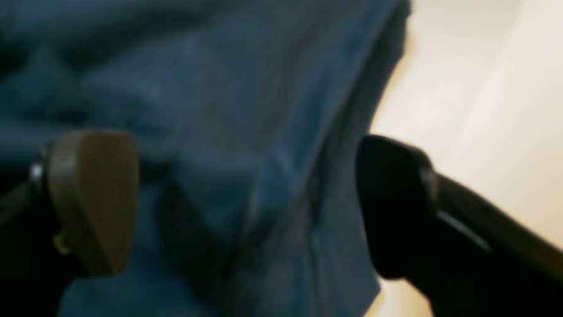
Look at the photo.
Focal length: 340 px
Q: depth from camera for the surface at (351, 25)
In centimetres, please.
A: ~20.2 cm.
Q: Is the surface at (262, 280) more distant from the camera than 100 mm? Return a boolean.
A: True
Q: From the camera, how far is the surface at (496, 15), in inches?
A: ~9.7 in.
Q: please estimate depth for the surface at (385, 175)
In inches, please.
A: ~3.3 in.
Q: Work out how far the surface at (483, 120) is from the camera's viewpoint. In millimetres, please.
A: ~231 mm.
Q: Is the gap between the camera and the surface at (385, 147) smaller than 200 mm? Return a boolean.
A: True
